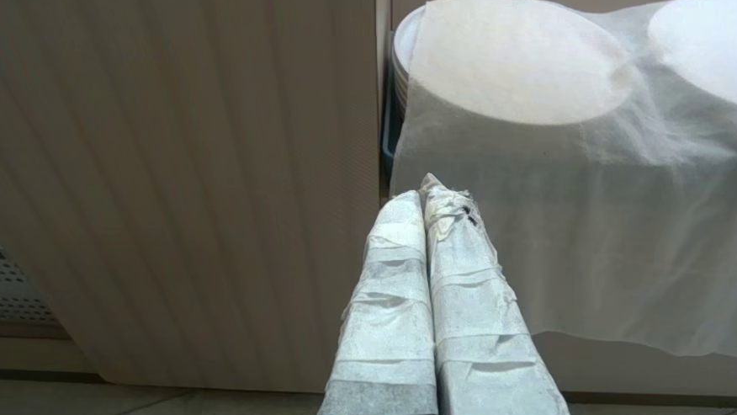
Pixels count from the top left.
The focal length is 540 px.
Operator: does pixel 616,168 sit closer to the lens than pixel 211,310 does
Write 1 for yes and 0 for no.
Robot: 1
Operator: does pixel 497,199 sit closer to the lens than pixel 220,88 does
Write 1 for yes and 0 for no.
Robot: 0
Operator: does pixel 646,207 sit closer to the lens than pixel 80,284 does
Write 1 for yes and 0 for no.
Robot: 1
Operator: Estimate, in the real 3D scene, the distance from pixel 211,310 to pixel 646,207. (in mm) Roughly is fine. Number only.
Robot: 469
